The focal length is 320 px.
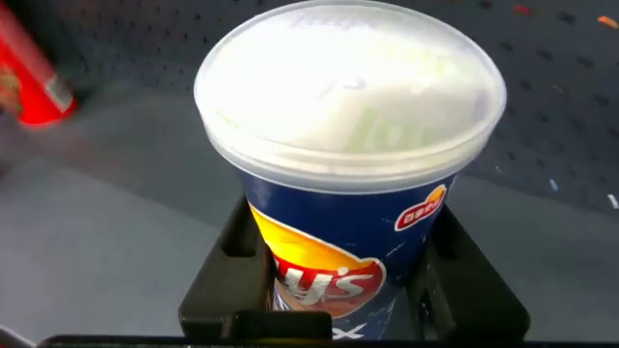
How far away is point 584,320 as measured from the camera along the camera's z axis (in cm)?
24.5

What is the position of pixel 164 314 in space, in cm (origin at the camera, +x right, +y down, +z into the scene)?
(-11.0, 10.6, 24.3)

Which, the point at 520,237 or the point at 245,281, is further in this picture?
the point at 520,237

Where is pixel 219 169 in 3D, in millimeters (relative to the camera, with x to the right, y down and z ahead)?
(-96, -7, 339)

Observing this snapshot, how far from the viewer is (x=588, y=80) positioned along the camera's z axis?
236mm

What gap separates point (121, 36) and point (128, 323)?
34.9 centimetres

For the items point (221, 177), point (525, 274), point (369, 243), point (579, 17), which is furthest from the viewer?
point (221, 177)

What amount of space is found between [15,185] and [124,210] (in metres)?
0.124

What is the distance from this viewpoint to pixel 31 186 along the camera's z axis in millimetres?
322

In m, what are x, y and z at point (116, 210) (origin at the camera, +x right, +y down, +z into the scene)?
(-0.184, 0.033, 0.304)

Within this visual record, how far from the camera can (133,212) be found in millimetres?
303

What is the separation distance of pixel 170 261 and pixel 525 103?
0.328 metres

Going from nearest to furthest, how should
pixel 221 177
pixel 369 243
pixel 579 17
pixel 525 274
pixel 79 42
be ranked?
1. pixel 369 243
2. pixel 579 17
3. pixel 525 274
4. pixel 221 177
5. pixel 79 42

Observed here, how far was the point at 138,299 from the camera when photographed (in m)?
0.250

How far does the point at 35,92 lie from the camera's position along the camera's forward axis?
1.138 feet

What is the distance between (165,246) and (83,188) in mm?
119

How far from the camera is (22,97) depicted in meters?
0.342

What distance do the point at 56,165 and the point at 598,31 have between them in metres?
0.490

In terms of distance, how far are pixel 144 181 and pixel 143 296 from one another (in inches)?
4.89

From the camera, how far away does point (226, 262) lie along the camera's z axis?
80 millimetres

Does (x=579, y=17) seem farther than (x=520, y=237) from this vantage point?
No

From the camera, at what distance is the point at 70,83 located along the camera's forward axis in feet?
1.410

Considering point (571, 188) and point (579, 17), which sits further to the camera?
point (571, 188)
